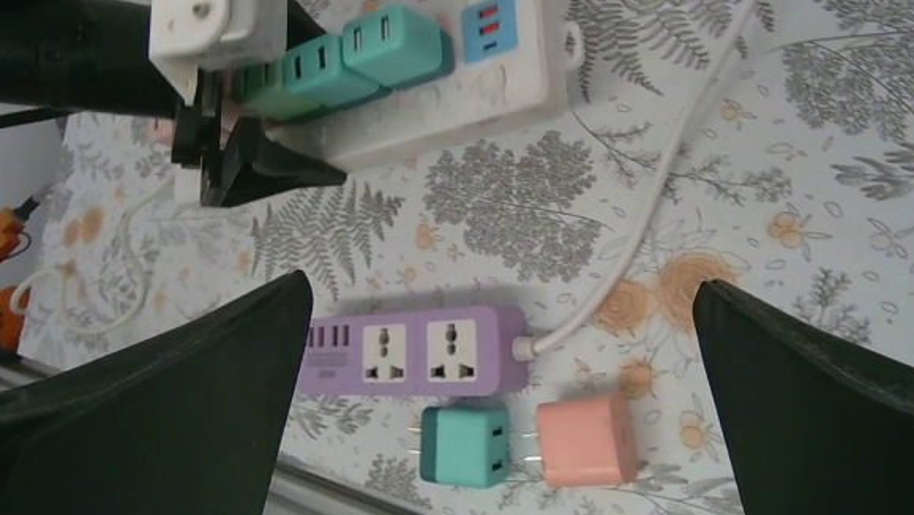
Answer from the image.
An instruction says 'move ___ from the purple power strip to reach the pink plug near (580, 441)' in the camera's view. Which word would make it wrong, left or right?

left

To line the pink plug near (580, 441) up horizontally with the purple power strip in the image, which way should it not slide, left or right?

right

